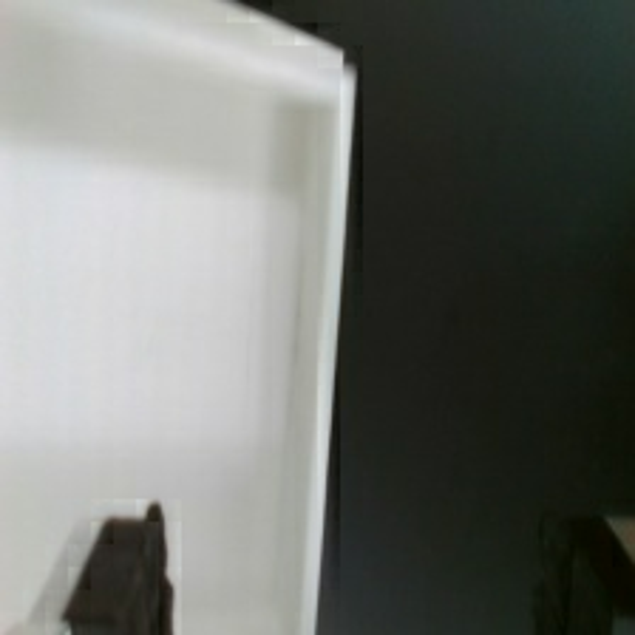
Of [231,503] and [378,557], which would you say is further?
[378,557]

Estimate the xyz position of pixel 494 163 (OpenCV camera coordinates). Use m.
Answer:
(0.104, -0.051, 0.270)

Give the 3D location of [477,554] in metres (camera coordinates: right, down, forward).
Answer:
(0.103, 0.090, 0.298)

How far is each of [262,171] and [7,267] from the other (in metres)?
0.112

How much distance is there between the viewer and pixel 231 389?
0.750 ft

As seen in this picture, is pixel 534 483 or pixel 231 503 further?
pixel 534 483

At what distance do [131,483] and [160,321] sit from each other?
46 mm

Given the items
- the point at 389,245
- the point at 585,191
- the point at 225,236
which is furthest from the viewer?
the point at 585,191

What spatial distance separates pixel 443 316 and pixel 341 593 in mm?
111

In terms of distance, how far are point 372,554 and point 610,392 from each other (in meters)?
0.195

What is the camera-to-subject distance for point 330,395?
0.814 feet

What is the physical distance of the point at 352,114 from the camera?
235 millimetres

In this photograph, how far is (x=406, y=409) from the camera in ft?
0.875

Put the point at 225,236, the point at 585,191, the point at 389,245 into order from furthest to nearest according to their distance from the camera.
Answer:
the point at 585,191 > the point at 389,245 > the point at 225,236

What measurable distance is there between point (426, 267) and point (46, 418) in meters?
0.198

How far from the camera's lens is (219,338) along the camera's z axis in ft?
0.734

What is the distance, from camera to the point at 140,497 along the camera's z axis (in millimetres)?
218

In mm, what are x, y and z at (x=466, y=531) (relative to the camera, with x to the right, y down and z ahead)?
(94, 80, 293)

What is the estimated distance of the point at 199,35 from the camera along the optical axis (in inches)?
8.11

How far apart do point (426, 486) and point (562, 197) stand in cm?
13.8

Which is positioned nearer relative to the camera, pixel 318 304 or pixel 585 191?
pixel 318 304

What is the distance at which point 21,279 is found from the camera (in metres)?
0.192

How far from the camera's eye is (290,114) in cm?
22.4
